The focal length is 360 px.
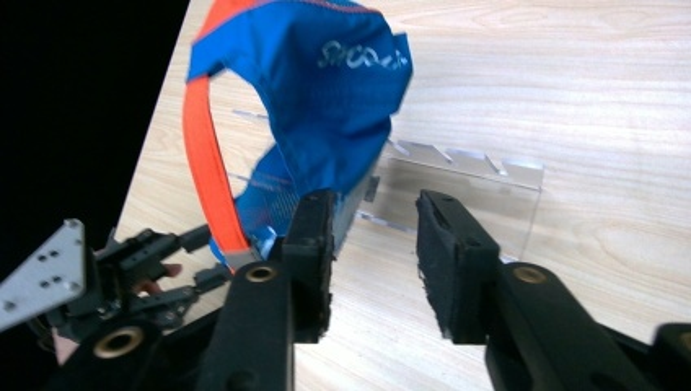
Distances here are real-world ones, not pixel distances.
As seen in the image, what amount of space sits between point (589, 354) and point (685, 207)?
27.1cm

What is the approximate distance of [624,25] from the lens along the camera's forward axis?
271mm

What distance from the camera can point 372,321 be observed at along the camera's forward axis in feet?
1.072

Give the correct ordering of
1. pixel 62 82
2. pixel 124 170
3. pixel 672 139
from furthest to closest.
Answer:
pixel 124 170, pixel 62 82, pixel 672 139

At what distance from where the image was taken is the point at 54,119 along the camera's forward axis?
37.69 inches

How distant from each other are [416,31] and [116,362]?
0.372 m

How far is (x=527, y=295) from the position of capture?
0.063 meters

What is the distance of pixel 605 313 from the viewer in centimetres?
24.8

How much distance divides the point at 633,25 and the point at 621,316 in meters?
0.218

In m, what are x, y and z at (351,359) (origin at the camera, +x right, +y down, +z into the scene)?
(0.006, 0.154, 0.330)

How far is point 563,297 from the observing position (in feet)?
0.205

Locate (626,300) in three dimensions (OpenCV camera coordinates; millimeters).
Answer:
(195, 73, 243)

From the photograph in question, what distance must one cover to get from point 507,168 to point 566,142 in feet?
0.153

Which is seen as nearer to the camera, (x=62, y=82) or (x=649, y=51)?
(x=649, y=51)

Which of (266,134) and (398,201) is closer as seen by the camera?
(398,201)

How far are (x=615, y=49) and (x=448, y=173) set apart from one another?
0.155 meters

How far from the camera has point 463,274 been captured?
0.238 feet

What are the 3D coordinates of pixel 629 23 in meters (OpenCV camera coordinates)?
(0.218, -0.132, 0.270)

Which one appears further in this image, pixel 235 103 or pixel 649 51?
pixel 235 103

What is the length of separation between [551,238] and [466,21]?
211 millimetres

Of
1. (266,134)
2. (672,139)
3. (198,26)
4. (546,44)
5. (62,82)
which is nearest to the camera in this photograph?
(672,139)

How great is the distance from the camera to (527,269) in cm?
7.1

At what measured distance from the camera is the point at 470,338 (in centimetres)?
7.7
